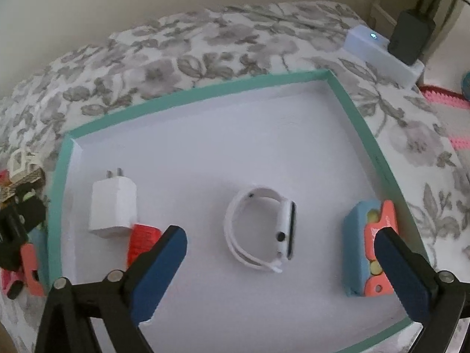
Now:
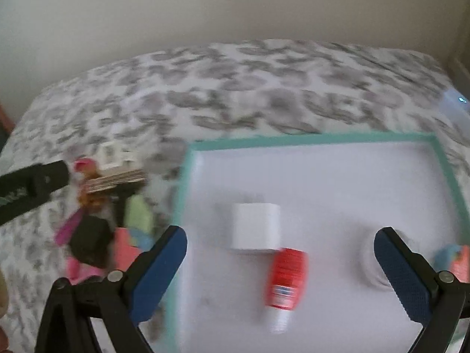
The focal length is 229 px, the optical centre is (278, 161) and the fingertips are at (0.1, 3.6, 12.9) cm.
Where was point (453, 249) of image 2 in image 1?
[367, 206]
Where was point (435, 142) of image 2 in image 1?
[331, 79]
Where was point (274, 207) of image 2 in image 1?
[125, 180]
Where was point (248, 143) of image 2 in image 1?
[113, 119]
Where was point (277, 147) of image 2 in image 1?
[141, 116]
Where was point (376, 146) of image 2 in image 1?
[253, 95]
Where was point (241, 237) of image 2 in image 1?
[94, 217]
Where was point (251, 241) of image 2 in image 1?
[101, 220]
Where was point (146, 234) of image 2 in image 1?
[36, 229]
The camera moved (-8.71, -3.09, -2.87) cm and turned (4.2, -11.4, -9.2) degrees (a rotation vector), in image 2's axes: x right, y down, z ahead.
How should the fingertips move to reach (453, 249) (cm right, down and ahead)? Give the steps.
Match in image 1: (367, 206)
Lens distortion: too large to triangulate
Estimated depth ≈ 16.5 cm
Right of the camera ≈ 17.3 cm
Down from the camera ≈ 8.7 cm
Offset = (right, down, depth) - fingertips = (17.3, 8.7, 16.5) - (0.1, 3.6, 12.9) = (17.2, 5.1, 3.6) cm
Between the fingers? no
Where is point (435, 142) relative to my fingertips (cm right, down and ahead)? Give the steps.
Match in image 1: (331, 79)
Lens distortion: too large to triangulate
Estimated depth ≈ 23.4 cm
Right of the camera ≈ 19.3 cm
Down from the camera ≈ -2.2 cm
Offset = (right, down, depth) - fingertips = (19.3, -2.2, 23.4) - (0.1, 3.6, 12.9) = (19.2, -5.8, 10.5) cm
Between the fingers? no
